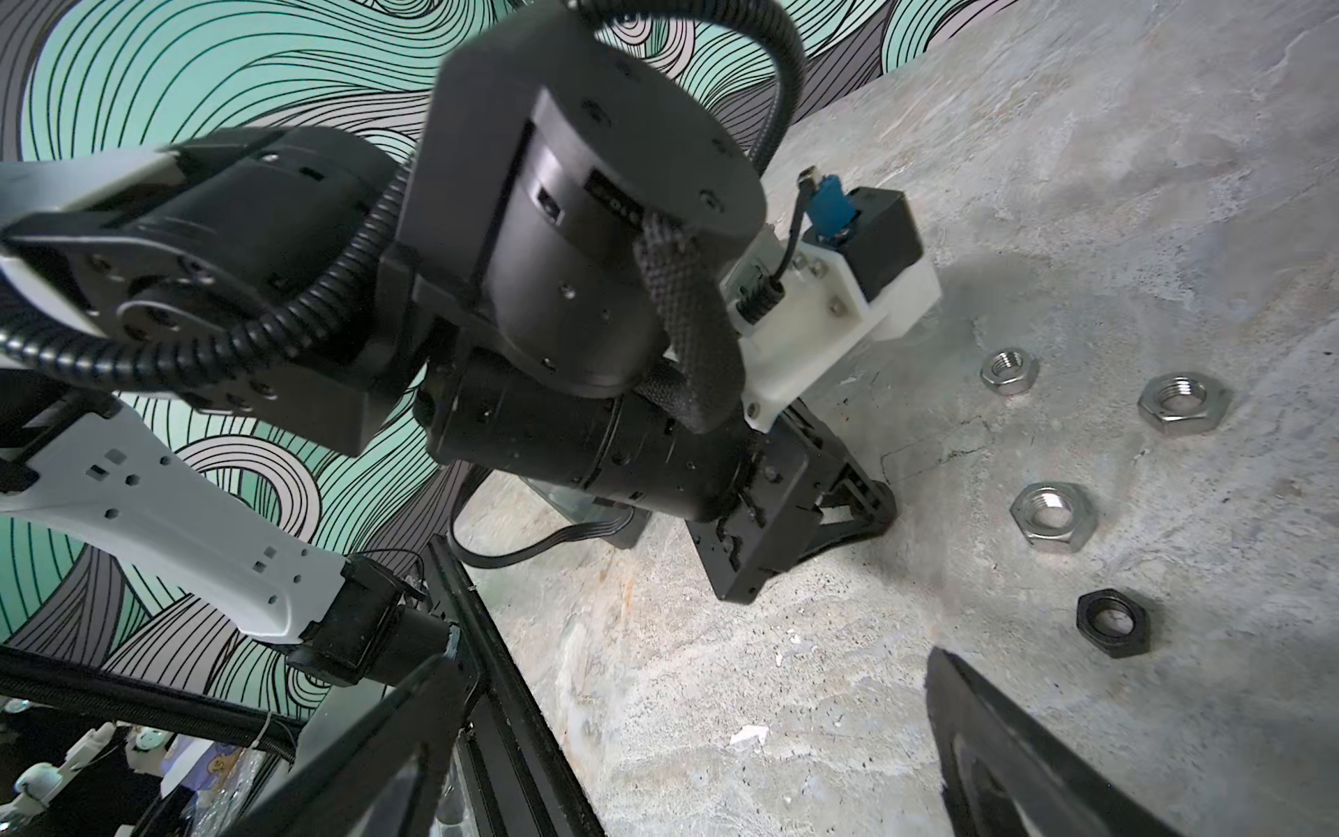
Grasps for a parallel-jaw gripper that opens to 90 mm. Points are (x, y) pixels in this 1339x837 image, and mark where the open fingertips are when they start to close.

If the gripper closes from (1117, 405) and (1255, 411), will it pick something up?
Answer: Yes

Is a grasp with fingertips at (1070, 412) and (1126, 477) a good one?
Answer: No

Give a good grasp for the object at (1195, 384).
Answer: [[1103, 416], [1269, 398]]

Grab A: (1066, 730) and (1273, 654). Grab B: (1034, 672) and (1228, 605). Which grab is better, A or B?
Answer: B

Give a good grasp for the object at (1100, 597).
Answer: [[1047, 639], [1192, 613]]

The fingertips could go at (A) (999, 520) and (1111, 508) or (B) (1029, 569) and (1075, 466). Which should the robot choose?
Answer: A

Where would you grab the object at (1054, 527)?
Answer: [[991, 535], [1121, 495]]

